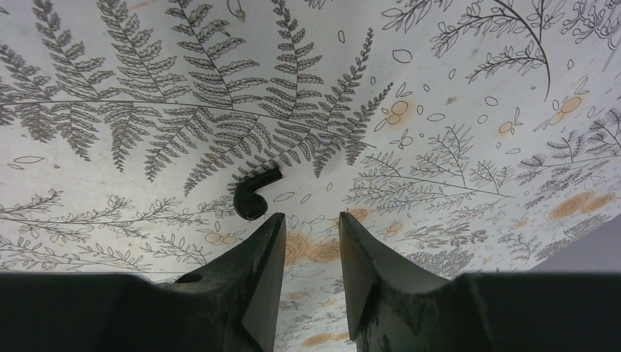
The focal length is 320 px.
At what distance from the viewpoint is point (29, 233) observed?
0.146m

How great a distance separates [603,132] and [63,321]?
29.6cm

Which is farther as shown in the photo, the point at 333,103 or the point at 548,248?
the point at 548,248

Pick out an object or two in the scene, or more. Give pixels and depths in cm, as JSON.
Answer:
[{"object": "floral desk", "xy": [439, 110], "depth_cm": 16.0}, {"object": "small black earbud", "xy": [253, 196], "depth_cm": 16.3}]

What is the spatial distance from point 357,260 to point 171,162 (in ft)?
0.307

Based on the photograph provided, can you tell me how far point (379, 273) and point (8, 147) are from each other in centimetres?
13.7

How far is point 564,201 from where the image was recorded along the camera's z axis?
284mm

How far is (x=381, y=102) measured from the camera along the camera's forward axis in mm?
146

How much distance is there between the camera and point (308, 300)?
286 millimetres

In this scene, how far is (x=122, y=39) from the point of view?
0.100 m

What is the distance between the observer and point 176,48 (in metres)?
0.106

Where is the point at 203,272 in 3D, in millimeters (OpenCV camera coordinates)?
(-28, 23, 79)

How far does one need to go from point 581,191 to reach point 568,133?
10.8cm

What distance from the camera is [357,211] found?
206 millimetres

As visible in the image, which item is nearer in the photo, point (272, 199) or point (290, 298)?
point (272, 199)

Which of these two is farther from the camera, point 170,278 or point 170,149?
point 170,278

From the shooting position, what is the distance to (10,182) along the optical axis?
0.410 ft

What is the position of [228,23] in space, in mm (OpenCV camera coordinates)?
(-28, -52, 105)
